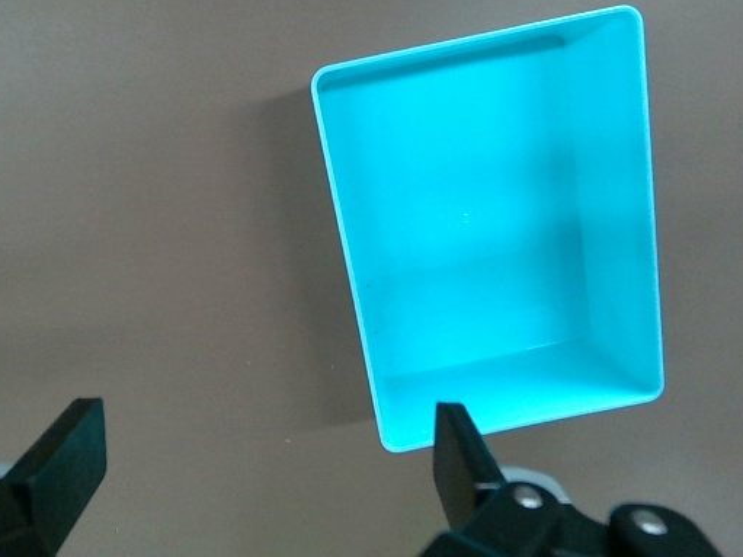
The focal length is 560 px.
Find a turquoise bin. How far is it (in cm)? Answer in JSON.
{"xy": [487, 156], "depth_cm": 51.5}
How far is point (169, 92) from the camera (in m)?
0.49
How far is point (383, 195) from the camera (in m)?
0.52
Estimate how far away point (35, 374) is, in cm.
55.0
